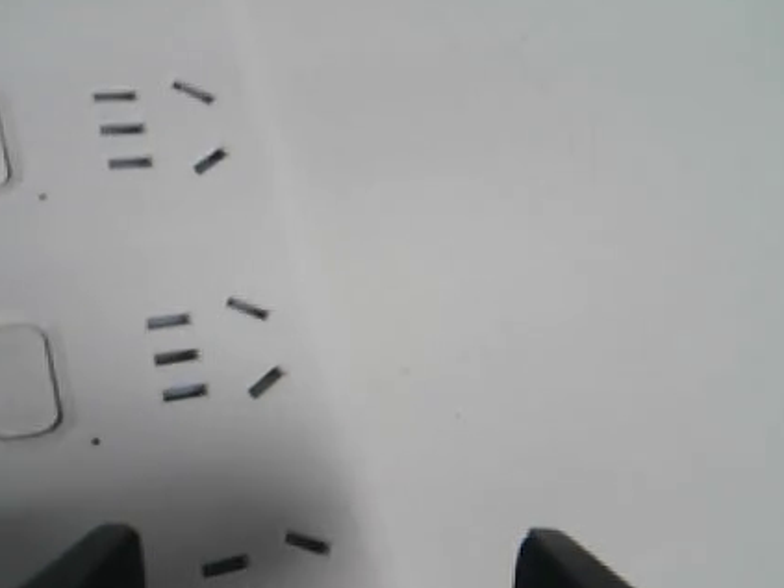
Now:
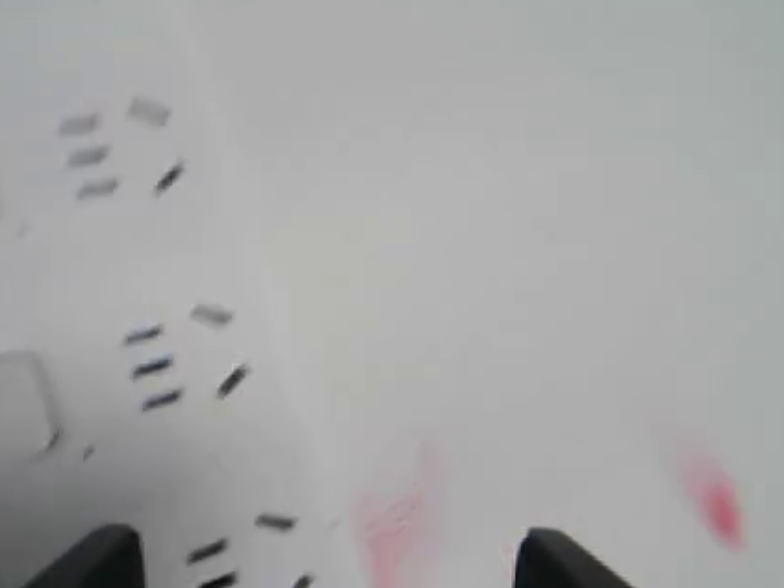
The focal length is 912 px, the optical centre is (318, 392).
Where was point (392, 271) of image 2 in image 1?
[529, 448]
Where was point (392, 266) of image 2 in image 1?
[529, 441]
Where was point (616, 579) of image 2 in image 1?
on the gripper
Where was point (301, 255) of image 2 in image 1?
[426, 424]
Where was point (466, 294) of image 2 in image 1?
[612, 479]
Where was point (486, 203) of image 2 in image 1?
[645, 370]
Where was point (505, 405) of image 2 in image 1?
out of view
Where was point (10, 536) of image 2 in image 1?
out of view
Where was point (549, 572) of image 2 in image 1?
on the gripper
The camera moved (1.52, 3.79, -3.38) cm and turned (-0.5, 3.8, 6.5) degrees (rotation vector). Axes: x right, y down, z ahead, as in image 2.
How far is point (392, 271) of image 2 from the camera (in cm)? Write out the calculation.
Match in image 1: (529, 448)
Lens distortion: small
Without the rotation = (529, 448) rotated by (0.5, -3.8, -6.5) degrees = (471, 419)
Parallax in y = 419 - 271 = 148 px
Pixels from centre = 419 - 392 = 27 px
Depth = (focal length * move down - pixels from centre * move ahead) / parallax = (912 * 3.79 - 27 * (-3.38)) / 148 = (3456.48 - (-91.26)) / 148 = 3547.74 / 148 = 24.0 cm
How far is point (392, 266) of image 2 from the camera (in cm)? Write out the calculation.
Match in image 1: (529, 441)
Lens distortion: small
Without the rotation = (529, 441) rotated by (0.5, -3.8, -6.5) degrees = (470, 412)
Parallax in y = 412 - 266 = 146 px
Pixels from centre = 412 - 392 = 20 px
Depth = (focal length * move down - pixels from centre * move ahead) / parallax = (912 * 3.79 - 20 * (-3.38)) / 146 = (3456.48 - (-67.6)) / 146 = 3524.08 / 146 = 24.1 cm
